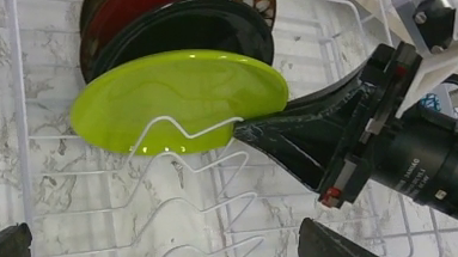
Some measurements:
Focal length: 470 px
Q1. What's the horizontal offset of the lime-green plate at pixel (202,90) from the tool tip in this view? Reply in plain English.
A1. 25 mm right.

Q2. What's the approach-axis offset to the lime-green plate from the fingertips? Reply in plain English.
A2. Looks like 161 mm.

